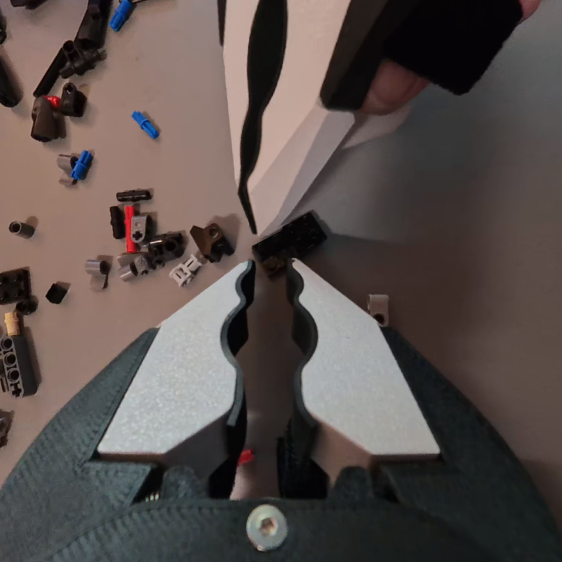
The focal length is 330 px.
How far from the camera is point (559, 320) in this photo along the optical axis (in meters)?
0.147

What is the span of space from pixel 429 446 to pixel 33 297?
190 millimetres

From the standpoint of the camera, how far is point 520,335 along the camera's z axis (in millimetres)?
148

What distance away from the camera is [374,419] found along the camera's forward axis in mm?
68

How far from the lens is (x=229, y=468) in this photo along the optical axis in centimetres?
14.5

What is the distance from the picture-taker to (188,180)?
0.171 metres

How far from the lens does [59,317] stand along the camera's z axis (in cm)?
16.4

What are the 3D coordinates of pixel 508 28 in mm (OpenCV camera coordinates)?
(57, -64, 90)

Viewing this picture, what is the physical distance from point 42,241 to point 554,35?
273 mm

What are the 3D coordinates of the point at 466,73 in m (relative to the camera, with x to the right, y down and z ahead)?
(0.050, -0.056, 0.096)

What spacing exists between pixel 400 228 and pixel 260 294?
0.240ft

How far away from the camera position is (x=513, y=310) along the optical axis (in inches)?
5.89

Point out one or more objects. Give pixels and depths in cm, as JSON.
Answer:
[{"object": "black plate", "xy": [290, 242], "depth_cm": 15.8}, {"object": "table", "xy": [495, 287], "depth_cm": 15.2}]

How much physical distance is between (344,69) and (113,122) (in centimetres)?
14.8

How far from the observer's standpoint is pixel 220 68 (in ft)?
0.591
